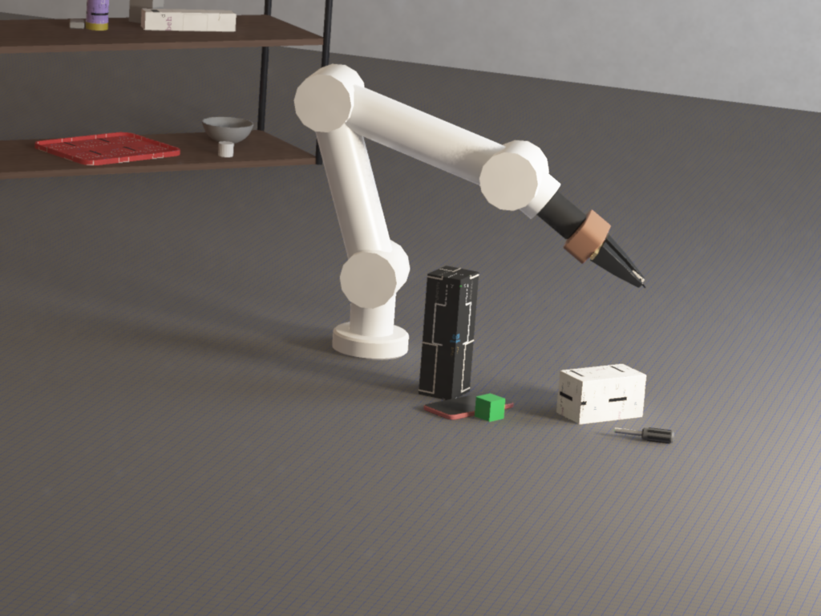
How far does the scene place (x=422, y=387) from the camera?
5054mm

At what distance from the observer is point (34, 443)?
15.295 ft

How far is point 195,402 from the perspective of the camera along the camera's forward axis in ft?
16.168

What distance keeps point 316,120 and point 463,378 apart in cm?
51.3

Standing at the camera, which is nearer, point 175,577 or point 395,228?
point 175,577

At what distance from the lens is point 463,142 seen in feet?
16.845

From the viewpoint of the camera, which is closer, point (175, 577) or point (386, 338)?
point (175, 577)

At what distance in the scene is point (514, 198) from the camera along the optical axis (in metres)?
5.107

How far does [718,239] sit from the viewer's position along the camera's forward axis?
630.2 cm

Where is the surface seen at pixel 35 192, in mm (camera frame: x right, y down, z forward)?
(-777, -239, 6271)

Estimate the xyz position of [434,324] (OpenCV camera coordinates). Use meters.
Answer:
(0.039, 0.027, 5.020)

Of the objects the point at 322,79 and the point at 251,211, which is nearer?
the point at 322,79

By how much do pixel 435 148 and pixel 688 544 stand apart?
101.2cm

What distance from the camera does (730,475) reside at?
4.754 m

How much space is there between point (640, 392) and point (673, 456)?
0.693 feet

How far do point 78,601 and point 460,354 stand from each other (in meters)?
1.182

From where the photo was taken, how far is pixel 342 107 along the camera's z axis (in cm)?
514.8

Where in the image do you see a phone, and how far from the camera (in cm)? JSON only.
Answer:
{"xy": [458, 407], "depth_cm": 497.8}
